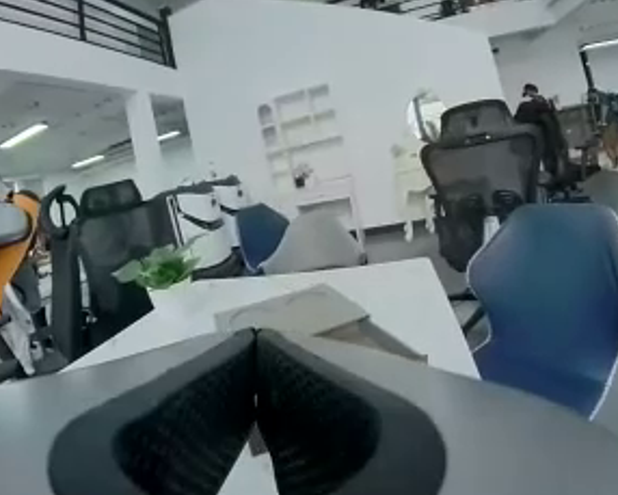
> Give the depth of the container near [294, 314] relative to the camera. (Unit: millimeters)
585 millimeters
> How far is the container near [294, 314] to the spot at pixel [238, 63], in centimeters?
391.4 centimeters
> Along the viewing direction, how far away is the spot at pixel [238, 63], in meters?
3.568 meters
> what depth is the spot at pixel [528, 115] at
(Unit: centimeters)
256.7 centimeters
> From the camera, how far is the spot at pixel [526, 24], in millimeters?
3724 millimeters
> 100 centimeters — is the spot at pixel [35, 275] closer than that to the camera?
No
